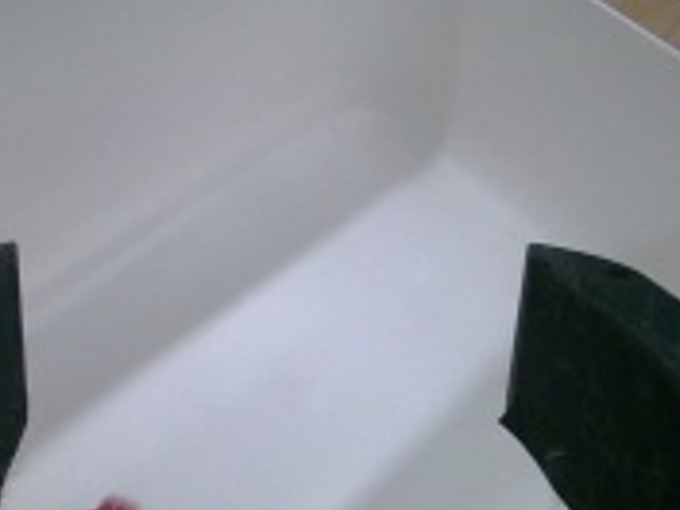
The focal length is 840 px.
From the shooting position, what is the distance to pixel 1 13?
0.572ft

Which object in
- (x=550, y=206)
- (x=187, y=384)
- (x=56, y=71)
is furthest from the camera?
(x=550, y=206)

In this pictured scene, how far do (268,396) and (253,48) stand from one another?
0.11 m

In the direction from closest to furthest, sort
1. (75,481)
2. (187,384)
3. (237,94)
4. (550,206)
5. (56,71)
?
(56,71)
(75,481)
(187,384)
(237,94)
(550,206)

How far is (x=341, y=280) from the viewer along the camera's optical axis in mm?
290

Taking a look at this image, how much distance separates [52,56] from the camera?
0.20 meters

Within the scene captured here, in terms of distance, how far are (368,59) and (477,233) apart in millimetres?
74

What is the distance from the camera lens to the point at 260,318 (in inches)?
10.76

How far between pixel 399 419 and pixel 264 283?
0.06 m

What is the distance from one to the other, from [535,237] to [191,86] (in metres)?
0.14

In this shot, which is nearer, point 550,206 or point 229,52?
point 229,52

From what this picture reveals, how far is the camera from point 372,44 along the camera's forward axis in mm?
308

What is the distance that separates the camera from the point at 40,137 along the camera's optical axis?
0.21m

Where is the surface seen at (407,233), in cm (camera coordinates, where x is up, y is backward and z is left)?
(0.7, -30.7, -2.2)

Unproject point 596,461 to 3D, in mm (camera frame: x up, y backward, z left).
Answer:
(-21, -90, -25)

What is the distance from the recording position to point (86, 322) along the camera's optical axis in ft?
0.83

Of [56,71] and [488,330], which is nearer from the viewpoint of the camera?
[56,71]

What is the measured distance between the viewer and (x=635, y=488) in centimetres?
8.4

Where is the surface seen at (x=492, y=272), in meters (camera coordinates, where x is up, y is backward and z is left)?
(-0.006, -0.306, -0.051)

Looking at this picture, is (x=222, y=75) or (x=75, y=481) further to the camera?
(x=222, y=75)

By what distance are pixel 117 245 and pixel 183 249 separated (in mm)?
22

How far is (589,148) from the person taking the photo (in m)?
0.29

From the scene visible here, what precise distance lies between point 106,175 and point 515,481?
154mm
